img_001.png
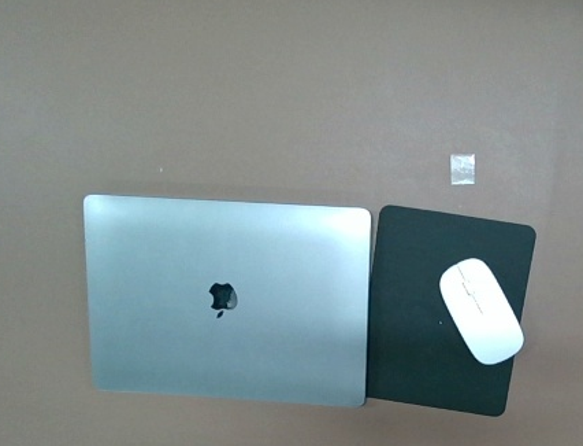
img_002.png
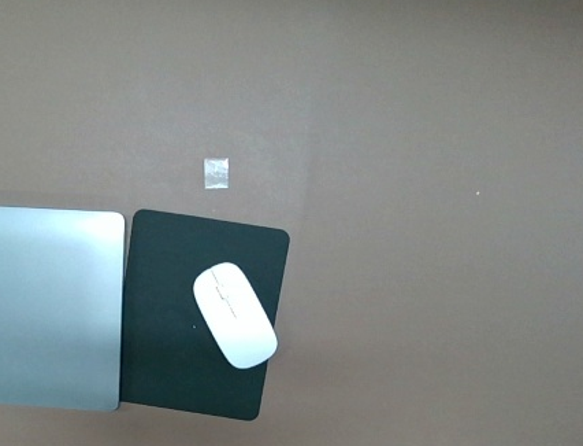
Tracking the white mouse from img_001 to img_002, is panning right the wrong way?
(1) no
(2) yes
2
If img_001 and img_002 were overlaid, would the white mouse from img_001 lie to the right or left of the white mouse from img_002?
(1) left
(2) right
2
